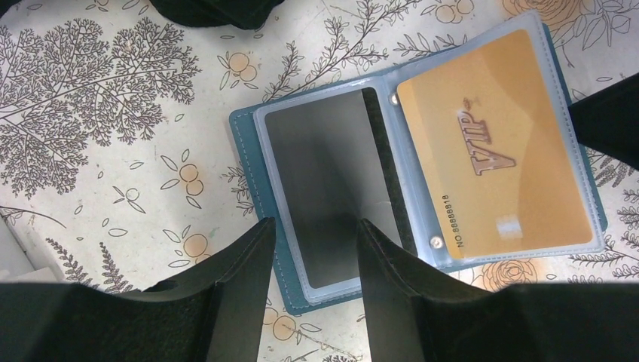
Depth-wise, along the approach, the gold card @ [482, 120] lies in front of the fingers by 2.4 centimetres.
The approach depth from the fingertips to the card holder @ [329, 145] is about 3.5 centimetres.
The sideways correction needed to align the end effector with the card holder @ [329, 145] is 0.6 centimetres to the right.
